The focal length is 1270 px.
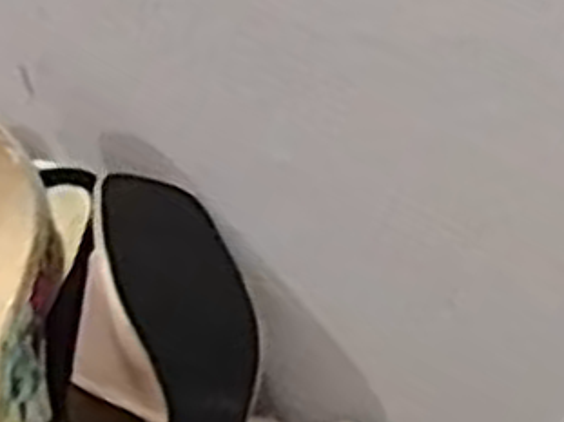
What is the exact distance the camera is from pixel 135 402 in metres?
0.614

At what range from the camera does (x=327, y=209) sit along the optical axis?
2.052ft

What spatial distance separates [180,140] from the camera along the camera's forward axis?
675 mm

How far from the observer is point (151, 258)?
63.6 centimetres

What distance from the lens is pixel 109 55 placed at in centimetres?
67.7

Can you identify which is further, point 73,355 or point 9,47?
point 9,47

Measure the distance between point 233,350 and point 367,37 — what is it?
0.181m

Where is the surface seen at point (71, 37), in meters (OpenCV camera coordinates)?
(-0.114, -0.094, 0.683)

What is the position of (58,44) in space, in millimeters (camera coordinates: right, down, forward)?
(-122, -92, 692)

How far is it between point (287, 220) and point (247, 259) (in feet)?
0.121

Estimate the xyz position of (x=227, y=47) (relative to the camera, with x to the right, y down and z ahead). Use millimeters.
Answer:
(-27, -80, 623)

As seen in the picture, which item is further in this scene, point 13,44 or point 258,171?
point 13,44

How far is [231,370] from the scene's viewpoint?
0.643 meters

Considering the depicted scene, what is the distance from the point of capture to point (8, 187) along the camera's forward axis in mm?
619

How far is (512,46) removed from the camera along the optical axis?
514 mm

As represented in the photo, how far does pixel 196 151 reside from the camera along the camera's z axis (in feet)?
2.197

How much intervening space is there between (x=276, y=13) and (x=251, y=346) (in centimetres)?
17.3

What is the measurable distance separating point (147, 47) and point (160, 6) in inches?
1.19

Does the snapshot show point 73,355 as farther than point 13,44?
No

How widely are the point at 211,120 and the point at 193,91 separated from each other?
0.018 meters

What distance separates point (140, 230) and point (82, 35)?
11.8 centimetres
